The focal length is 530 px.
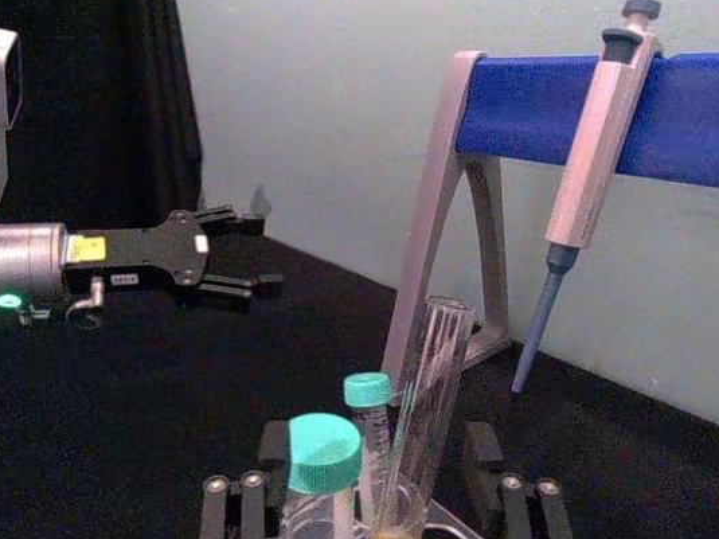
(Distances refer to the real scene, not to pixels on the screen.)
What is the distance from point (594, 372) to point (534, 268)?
0.11 meters

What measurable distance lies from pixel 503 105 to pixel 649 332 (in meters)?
0.23

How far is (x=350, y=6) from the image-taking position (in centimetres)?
61.2

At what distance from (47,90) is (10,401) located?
611 mm

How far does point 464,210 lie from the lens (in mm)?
564

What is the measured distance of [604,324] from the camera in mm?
472

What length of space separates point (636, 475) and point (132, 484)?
341mm

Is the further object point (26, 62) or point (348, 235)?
point (26, 62)

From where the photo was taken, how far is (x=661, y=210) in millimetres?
415

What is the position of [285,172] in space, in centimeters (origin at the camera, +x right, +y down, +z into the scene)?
(-11.2, -14.7, 80.2)

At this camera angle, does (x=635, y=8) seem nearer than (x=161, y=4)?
Yes

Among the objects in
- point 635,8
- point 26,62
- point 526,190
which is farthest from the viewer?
point 26,62

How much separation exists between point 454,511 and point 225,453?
0.16 m

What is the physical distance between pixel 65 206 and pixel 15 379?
0.53 m

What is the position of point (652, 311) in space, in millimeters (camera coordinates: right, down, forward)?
(242, 34, 438)

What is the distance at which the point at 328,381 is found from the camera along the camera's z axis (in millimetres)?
470

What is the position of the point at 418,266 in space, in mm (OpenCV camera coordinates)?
(46, -2, 413)

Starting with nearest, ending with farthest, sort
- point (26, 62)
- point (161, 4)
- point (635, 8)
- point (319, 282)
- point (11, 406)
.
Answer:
1. point (635, 8)
2. point (11, 406)
3. point (319, 282)
4. point (26, 62)
5. point (161, 4)

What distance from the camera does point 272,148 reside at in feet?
2.66

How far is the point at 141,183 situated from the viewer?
995 millimetres

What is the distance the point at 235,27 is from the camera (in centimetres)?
80.1

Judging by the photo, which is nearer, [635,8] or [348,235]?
[635,8]

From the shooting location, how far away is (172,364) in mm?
493
